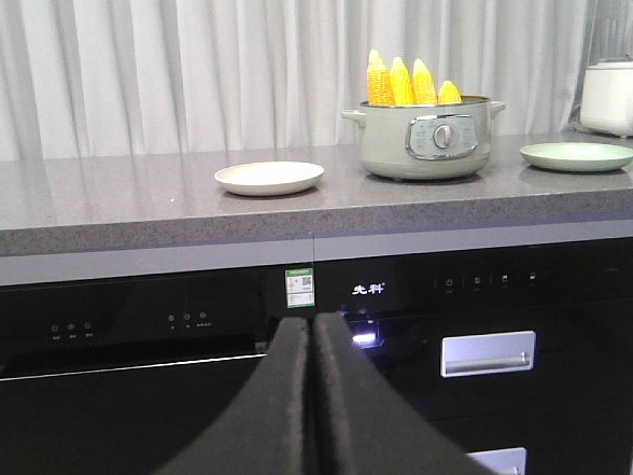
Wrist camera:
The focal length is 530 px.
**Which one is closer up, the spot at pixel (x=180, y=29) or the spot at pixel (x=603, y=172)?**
The spot at pixel (x=603, y=172).

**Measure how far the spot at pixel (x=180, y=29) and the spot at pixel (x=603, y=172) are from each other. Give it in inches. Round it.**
39 in.

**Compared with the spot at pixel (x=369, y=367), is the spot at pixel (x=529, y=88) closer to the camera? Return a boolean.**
False

